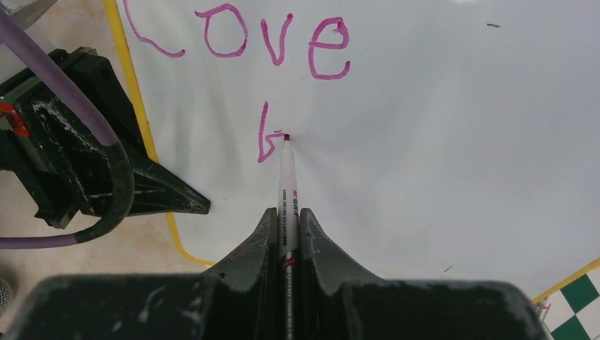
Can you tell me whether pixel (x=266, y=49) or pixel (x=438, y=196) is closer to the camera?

pixel (x=266, y=49)

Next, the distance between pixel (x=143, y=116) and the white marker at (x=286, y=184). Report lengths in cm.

roughly 11 centimetres

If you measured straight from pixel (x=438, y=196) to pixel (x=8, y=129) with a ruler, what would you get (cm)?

roughly 26 centimetres

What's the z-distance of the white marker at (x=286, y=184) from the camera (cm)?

roughly 15 centimetres

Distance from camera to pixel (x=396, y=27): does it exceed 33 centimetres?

no

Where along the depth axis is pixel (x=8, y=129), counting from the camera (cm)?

roughly 16 centimetres

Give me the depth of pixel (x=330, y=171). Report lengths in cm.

roughly 20 centimetres

